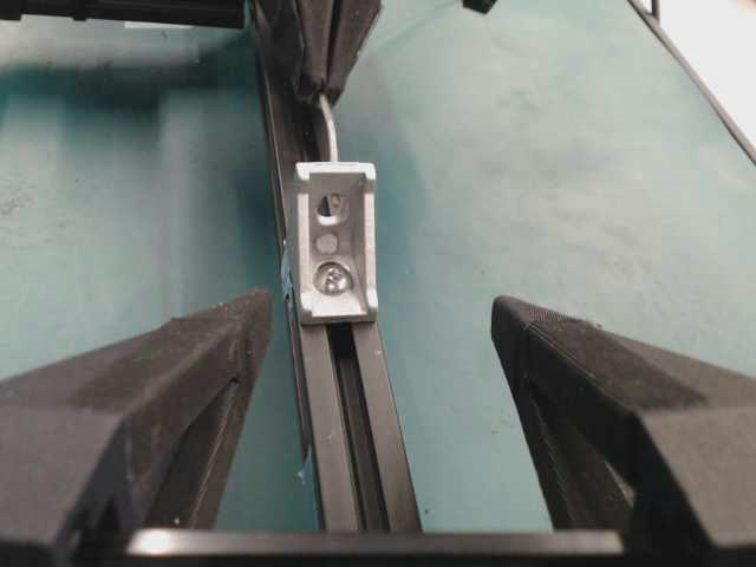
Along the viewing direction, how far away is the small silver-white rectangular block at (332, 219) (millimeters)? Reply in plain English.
Measured from the camera, the small silver-white rectangular block at (332, 219) is 188 millimeters away.

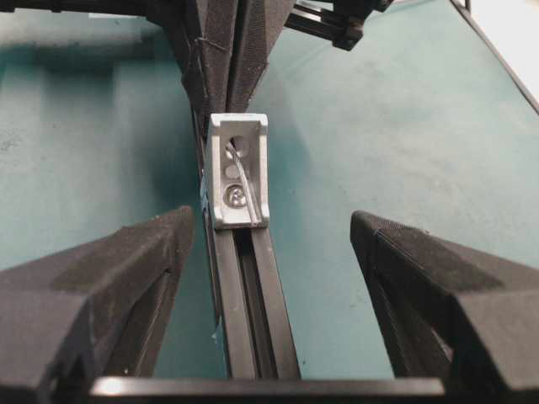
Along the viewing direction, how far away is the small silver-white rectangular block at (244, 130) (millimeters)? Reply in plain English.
Measured from the camera, the small silver-white rectangular block at (244, 130) is 182 millimeters away.

